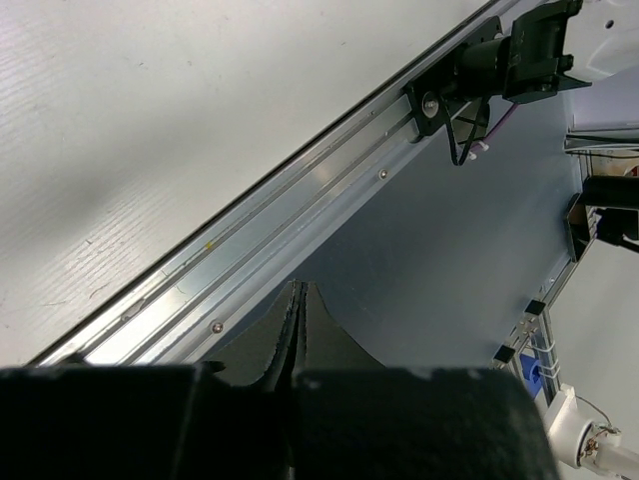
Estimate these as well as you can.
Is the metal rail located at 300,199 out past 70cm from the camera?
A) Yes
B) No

B

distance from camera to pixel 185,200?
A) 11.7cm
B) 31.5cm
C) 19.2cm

B

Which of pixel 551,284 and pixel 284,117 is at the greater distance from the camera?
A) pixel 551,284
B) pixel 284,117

A

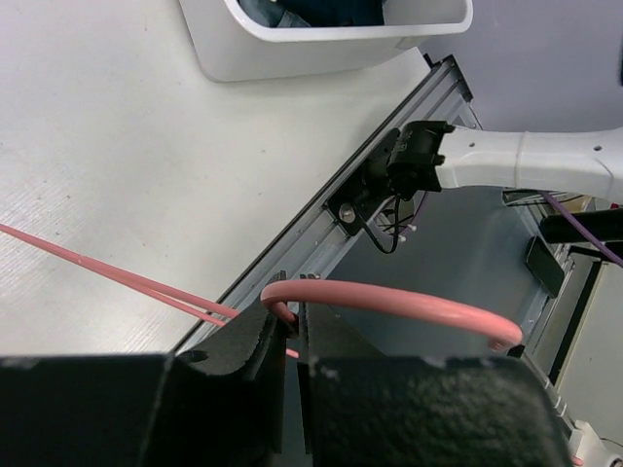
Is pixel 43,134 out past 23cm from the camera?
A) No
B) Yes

B

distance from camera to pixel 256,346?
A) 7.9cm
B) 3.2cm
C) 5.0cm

A

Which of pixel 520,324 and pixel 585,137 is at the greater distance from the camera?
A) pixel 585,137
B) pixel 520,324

B

